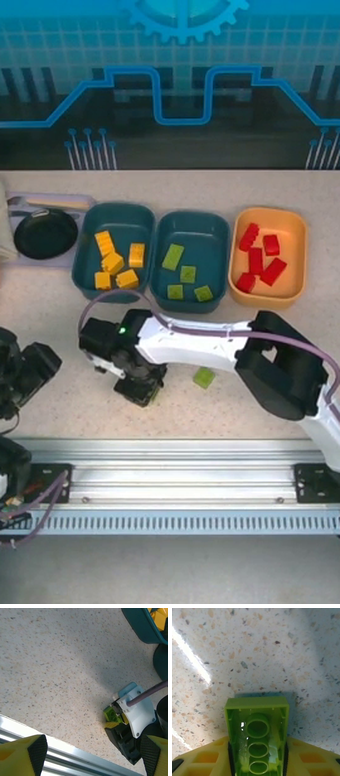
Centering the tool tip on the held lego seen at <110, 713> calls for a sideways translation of 35 mm right.
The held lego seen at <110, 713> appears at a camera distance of 299 mm.
